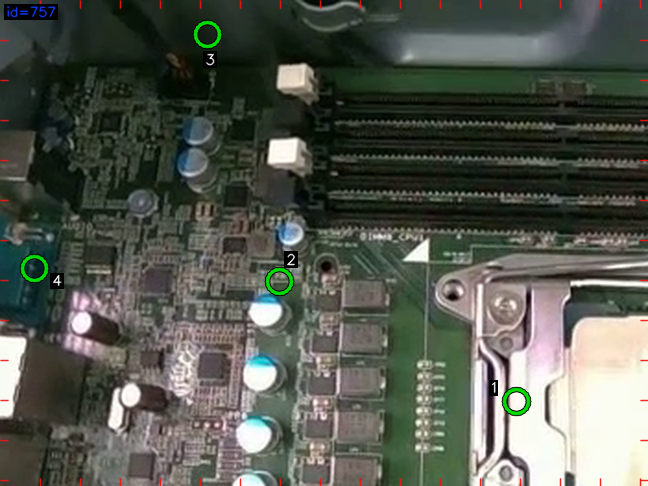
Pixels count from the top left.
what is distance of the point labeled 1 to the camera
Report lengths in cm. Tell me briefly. Roughly 16.5 cm from the viewpoint.
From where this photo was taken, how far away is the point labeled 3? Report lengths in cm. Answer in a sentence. It's about 19.5 cm away.
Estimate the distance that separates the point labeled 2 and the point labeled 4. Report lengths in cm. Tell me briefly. Straight line: 6.1 cm.
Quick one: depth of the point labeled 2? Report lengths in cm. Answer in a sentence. Its depth is about 18.7 cm.
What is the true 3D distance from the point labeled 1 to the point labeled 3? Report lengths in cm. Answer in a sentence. I get 12.1 cm.
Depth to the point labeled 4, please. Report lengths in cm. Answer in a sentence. That's 19.2 cm.
